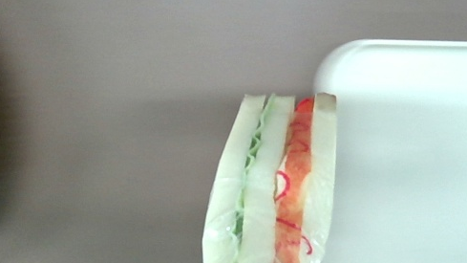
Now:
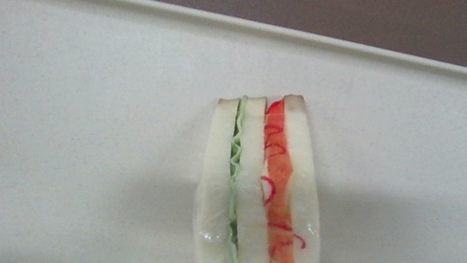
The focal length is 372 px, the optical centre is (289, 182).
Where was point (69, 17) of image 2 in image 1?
[419, 61]
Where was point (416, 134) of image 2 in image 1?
out of view
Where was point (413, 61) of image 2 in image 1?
out of view
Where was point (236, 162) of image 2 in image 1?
moved
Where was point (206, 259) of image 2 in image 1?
moved
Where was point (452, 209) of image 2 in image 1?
out of view
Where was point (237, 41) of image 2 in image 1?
out of view
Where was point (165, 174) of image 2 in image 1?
out of view
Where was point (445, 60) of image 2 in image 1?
out of view
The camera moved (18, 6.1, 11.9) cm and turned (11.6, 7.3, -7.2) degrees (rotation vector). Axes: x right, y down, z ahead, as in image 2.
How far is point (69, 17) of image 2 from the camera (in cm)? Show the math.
Match in image 1: (419, 61)
Lens distortion: small
With the camera's turn undone = (419, 61) rotated by (-11.6, -7.3, 7.2) degrees = (372, 156)
Shift in x = 372 - 69 = 303 px
Pixels from centre = 372 - 289 = 83 px
Depth = (focal length * move right - pixels from centre * move ahead) / shift = (372 * 18 - 83 * 11.9) / 303 = (6696 - 987.7) / 303 = 5708.3 / 303 = 18.8 cm
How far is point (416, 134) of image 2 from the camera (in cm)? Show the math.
Match in image 1: out of view, so can't triangulate
Estimated depth: about 21.3 cm
